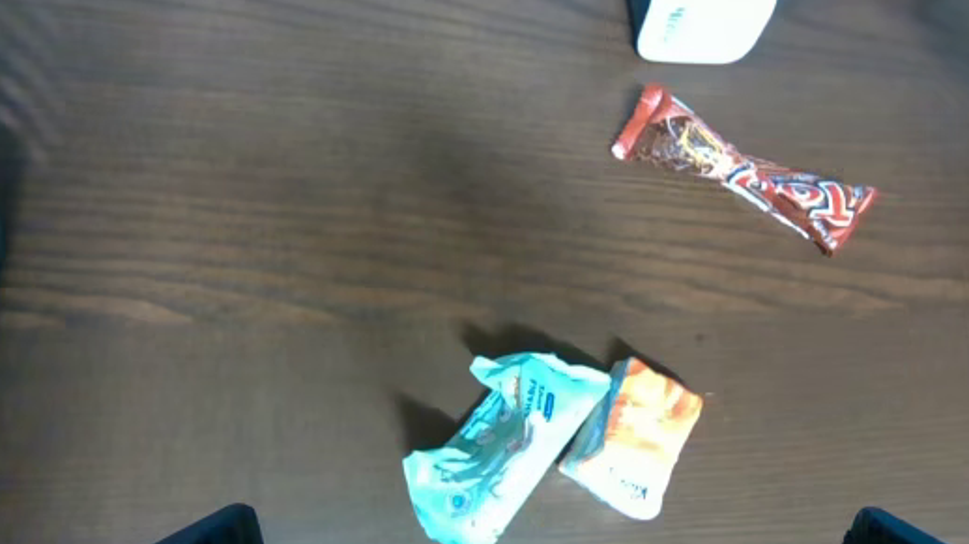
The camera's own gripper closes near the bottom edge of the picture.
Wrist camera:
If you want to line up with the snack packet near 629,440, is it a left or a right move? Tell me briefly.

Should be right.

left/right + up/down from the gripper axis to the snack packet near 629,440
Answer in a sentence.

Move 4.2 cm to the right and 12.3 cm down.

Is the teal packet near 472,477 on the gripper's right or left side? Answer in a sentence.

It's left for the teal packet near 472,477.

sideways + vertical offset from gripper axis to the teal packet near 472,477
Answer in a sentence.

The in-plane displacement from the gripper axis to the teal packet near 472,477 amounts to 3.8 cm to the left and 12.5 cm down.

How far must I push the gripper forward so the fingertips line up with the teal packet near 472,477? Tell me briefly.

Approximately 16.3 cm.

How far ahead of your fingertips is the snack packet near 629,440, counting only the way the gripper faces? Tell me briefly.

The snack packet near 629,440: 19.1 cm.

